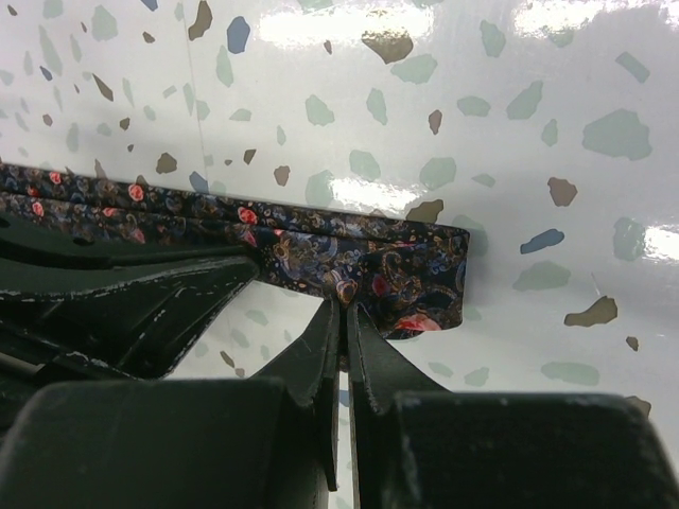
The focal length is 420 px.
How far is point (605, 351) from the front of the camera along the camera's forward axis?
15.9 centimetres

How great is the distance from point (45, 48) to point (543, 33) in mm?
275

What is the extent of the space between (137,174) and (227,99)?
0.301 ft

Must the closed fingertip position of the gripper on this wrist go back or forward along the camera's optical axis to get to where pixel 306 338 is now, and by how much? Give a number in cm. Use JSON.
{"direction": "back", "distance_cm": 4.4}

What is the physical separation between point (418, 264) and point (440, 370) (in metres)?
0.067

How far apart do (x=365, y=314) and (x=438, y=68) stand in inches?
3.60

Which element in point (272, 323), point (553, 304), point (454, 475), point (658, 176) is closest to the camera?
point (454, 475)

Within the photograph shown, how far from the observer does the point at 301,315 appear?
23.2cm

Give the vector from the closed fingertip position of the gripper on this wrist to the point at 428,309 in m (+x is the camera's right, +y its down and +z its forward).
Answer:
(0.033, 0.001, 0.017)

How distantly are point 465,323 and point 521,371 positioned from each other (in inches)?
1.23

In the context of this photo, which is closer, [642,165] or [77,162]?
[642,165]

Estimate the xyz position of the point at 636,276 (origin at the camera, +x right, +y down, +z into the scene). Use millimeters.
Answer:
(100, 5, 144)

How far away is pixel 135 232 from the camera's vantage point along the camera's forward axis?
0.790ft

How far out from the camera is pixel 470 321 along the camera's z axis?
182 millimetres

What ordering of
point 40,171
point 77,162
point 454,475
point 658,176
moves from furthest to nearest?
point 40,171 > point 77,162 > point 658,176 > point 454,475

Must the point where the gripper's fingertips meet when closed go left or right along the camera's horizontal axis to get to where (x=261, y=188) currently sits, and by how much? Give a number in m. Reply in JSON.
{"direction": "left", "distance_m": 0.042}

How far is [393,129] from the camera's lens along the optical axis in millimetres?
165

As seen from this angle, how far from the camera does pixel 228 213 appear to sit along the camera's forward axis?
0.222 m

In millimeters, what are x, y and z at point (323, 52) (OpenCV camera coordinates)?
(-10, -84, 166)

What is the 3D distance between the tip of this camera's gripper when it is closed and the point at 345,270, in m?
0.014

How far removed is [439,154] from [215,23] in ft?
0.384

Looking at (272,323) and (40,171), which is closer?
(272,323)

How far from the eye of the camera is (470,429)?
0.032 metres

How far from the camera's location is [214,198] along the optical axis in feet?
0.731

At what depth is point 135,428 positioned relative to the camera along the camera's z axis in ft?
0.104

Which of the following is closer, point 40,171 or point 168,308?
point 168,308

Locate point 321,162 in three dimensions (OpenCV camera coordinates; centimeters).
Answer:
(-1.2, -4.4, 18.7)
